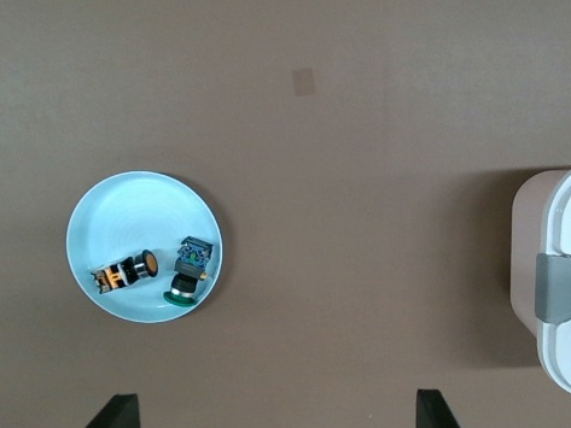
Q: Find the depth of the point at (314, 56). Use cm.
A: About 53.6 cm from the camera.
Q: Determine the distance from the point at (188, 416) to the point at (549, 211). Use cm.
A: Somewhere around 49.7 cm.
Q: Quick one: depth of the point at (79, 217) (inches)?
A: It's 22.4 in away.
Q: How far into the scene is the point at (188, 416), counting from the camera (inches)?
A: About 24.1 in from the camera.
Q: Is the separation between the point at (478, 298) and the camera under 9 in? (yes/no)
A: No
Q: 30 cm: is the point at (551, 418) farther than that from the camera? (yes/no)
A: Yes
